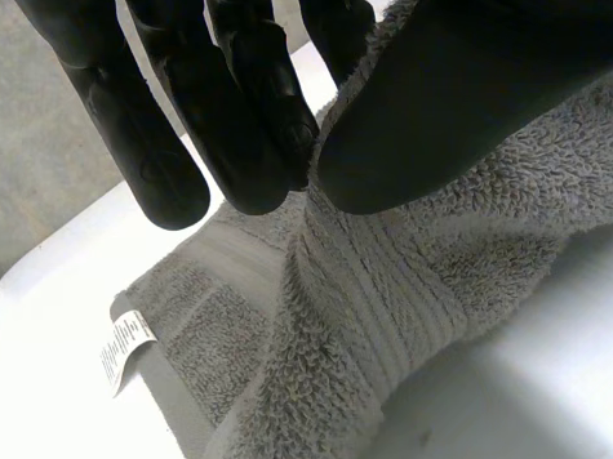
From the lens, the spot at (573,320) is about 171 millimeters away.
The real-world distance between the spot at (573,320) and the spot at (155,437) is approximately 196 millimeters.
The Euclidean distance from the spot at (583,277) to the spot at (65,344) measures 364 millimeters.
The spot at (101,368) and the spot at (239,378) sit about 142 millimeters from each other.
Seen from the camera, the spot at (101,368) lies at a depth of 334 millimeters.
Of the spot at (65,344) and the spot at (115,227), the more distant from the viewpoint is the spot at (115,227).
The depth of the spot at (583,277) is 181 millimeters.
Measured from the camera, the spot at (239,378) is 239 millimeters away.
